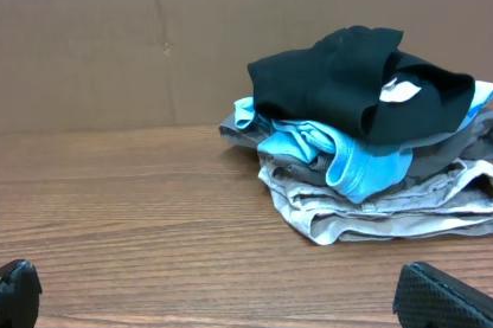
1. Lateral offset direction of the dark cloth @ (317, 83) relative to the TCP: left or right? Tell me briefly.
Right, I think.
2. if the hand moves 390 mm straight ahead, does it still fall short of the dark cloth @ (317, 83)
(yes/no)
no
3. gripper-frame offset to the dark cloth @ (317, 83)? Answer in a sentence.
Move 97 mm right, 36 mm down and 299 mm forward.
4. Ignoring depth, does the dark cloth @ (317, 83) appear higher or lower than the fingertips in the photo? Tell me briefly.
In the photo, the dark cloth @ (317, 83) appears higher than the fingertips.
